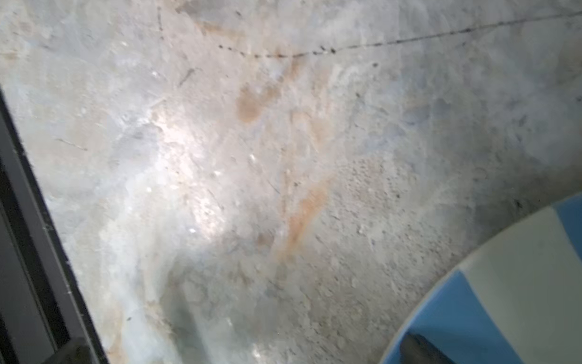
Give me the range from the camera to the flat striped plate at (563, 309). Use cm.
The depth is 10.6 cm.
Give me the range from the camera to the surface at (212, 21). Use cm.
The depth is 11.3 cm.
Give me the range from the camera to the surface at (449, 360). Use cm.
The depth is 8.9 cm.
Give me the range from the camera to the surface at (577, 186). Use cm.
The depth is 11.0 cm.
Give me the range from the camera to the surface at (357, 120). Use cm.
The depth is 11.3 cm.
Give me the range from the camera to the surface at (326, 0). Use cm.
The depth is 11.1 cm.
